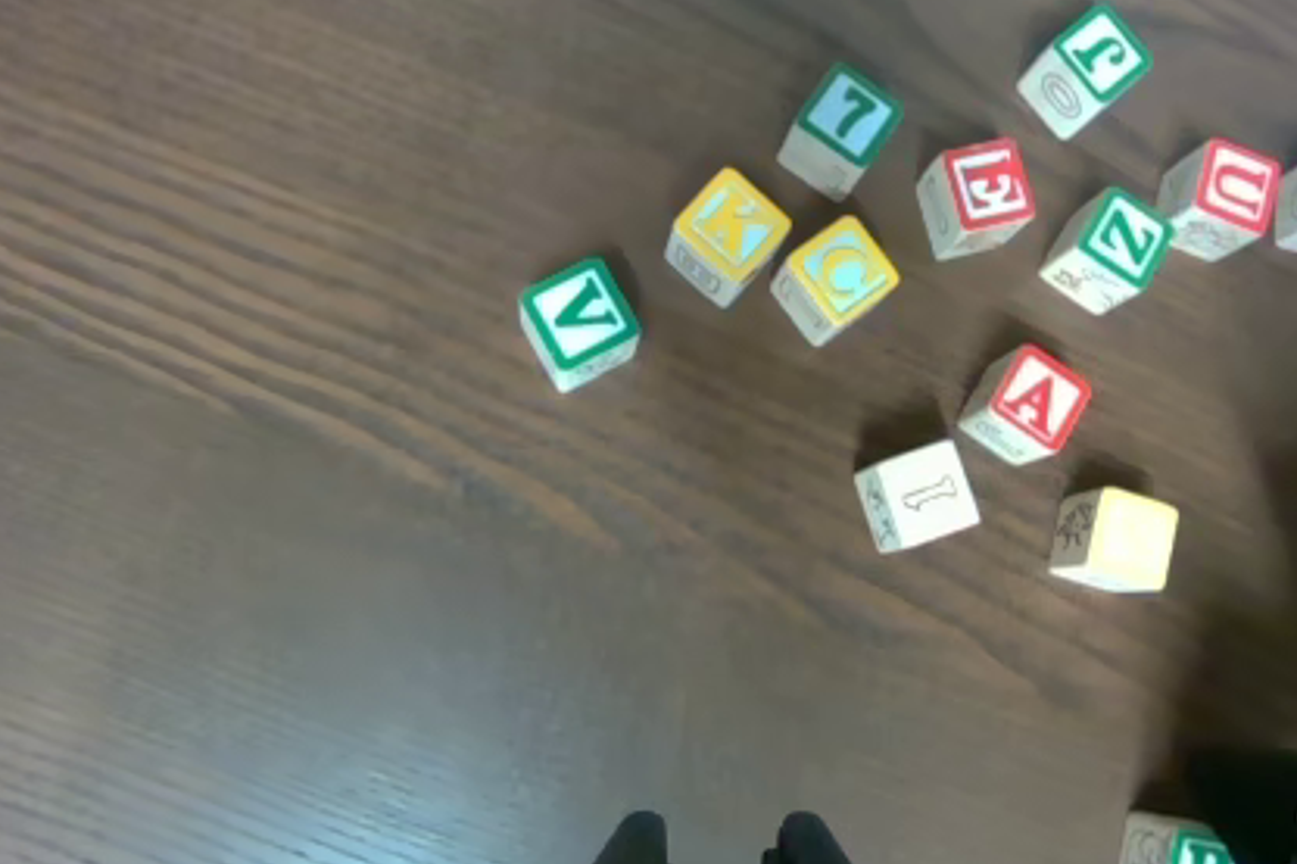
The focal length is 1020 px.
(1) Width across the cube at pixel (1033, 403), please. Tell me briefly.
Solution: Something like 3.7 cm.
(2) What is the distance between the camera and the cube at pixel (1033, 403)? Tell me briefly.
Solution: Roughly 35.1 cm from the viewpoint.
